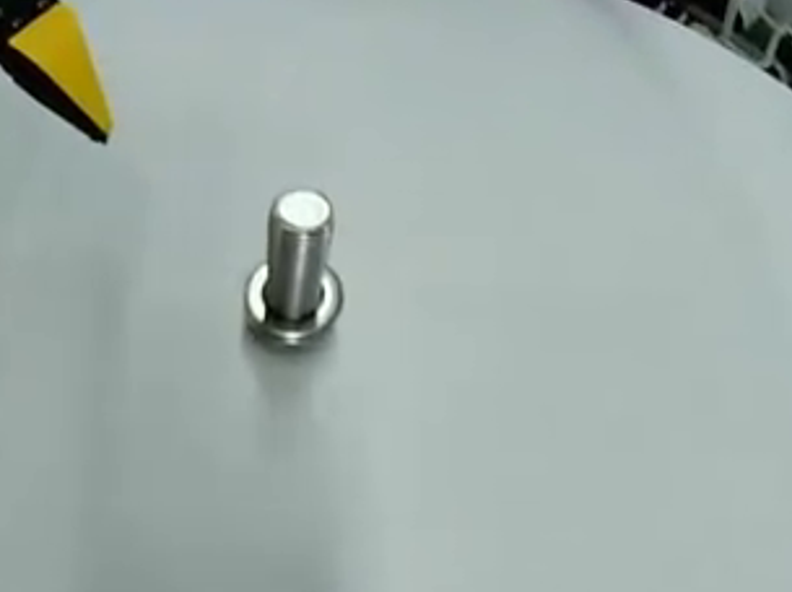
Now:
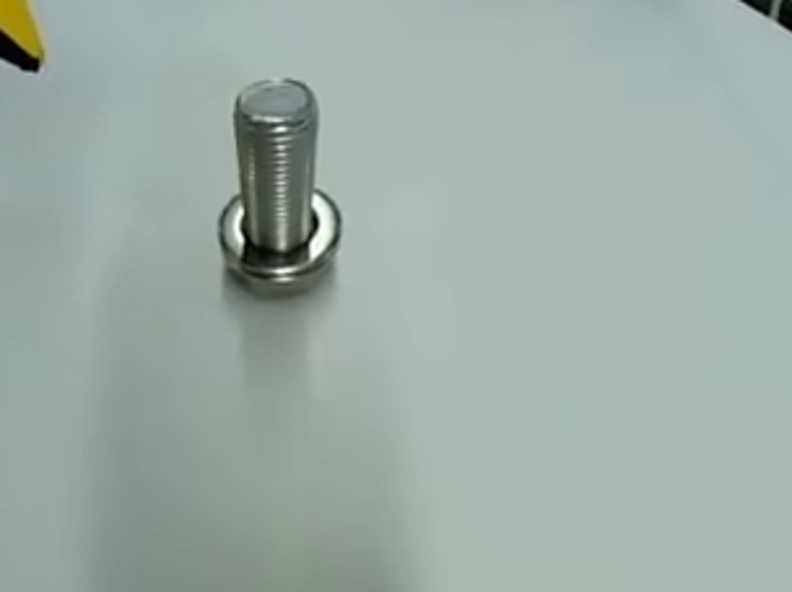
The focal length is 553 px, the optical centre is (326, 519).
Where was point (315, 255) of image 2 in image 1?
[321, 322]
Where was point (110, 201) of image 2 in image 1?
[146, 252]
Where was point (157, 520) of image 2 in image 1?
[186, 530]
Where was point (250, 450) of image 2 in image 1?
[263, 478]
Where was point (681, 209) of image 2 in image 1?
[638, 274]
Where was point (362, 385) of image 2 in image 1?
[353, 429]
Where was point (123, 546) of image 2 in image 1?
[158, 550]
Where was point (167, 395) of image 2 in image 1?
[196, 430]
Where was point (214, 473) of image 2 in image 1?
[233, 495]
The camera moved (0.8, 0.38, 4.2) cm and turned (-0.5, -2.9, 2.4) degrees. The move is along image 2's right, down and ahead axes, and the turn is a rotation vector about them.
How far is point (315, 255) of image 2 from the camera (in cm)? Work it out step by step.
In image 1: (321, 322)
Lens distortion: too large to triangulate
Estimated depth ≈ 14.5 cm
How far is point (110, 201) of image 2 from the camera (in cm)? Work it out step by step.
In image 1: (146, 252)
Lens distortion: too large to triangulate
Estimated depth ≈ 16.3 cm
